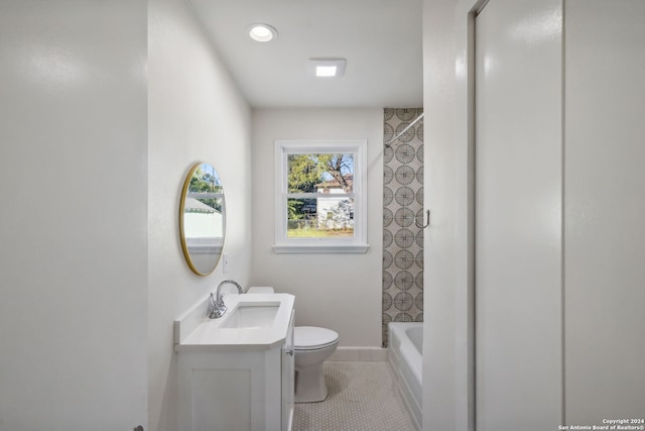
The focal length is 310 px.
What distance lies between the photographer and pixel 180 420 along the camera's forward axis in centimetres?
137

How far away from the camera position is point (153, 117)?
3.90ft

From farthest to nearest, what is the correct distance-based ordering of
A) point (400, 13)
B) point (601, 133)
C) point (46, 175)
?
point (400, 13)
point (601, 133)
point (46, 175)

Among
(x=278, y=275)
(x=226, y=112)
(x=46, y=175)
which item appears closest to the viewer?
(x=46, y=175)

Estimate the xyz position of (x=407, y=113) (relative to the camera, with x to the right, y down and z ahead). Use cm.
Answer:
(84, -100, 303)

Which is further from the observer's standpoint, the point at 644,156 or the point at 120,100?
the point at 120,100

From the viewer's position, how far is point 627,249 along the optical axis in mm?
487

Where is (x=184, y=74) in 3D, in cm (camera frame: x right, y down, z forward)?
(-66, -68, 148)

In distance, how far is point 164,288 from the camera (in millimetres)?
1274

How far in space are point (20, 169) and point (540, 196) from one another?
0.91 m

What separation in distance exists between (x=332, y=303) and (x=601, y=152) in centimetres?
270

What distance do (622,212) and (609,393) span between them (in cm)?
30

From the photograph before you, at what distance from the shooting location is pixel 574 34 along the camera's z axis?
59cm

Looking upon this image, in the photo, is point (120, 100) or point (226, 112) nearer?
point (120, 100)

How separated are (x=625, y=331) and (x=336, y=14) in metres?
1.73

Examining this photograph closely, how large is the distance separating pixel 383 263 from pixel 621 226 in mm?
2579

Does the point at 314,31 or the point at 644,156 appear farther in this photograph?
the point at 314,31

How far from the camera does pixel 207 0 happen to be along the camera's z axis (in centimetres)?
151

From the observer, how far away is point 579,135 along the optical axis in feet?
1.89

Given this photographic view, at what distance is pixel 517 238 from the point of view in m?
0.78

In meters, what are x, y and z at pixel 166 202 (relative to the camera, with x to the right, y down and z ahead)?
(-0.67, -0.06, 1.33)

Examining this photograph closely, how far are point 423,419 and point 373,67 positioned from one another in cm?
215

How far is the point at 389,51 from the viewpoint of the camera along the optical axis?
78.6 inches
